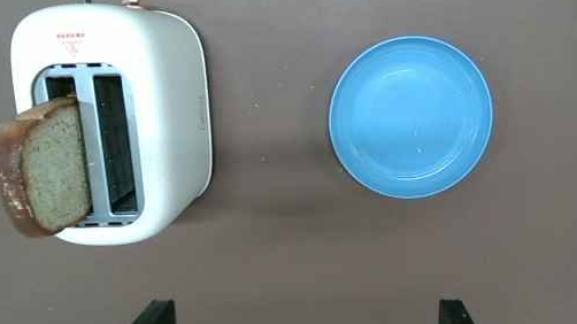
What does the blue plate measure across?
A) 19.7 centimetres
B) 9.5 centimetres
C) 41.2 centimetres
A)
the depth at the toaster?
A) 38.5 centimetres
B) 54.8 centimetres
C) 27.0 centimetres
A)
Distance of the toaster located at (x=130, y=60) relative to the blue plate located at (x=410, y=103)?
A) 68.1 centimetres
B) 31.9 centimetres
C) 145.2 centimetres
B)
